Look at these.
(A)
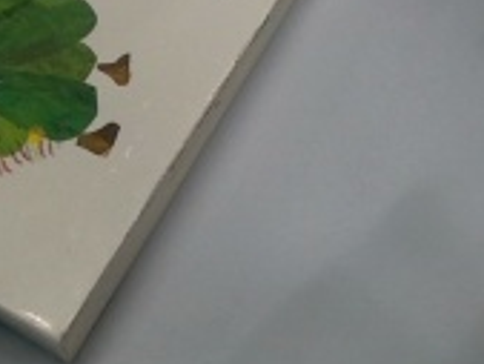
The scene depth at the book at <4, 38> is 0.11 m.
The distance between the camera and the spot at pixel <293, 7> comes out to 0.14 m.
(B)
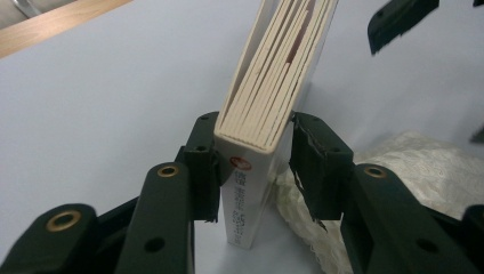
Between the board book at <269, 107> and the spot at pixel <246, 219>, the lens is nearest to the board book at <269, 107>.
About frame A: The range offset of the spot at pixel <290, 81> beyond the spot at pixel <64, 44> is 0.02 m.
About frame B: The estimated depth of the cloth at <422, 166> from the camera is 0.16 m.
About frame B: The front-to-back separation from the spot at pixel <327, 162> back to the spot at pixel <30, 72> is 0.18 m.
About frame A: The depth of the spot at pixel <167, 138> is 0.10 m.
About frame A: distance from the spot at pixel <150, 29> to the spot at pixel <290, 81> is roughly 0.03 m
